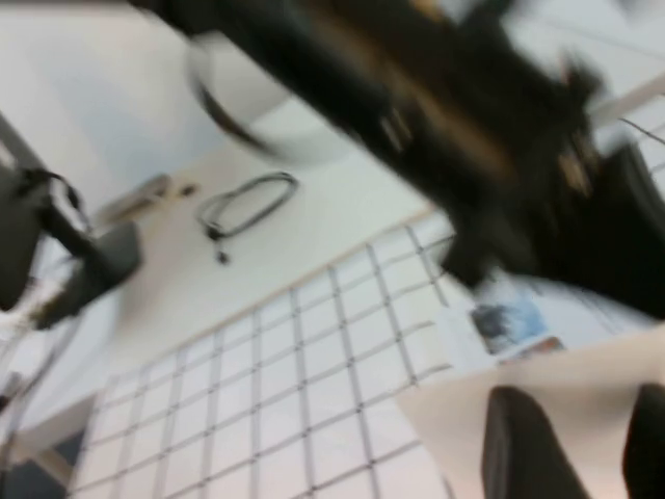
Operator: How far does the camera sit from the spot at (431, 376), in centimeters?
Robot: 39.6 cm
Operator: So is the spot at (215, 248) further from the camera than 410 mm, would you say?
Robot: yes
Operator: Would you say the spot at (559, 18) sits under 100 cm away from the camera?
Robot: yes
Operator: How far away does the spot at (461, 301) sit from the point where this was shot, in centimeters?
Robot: 42.9 cm
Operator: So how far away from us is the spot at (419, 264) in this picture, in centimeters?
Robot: 49.4 cm
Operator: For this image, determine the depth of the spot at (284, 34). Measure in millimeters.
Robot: 209 mm
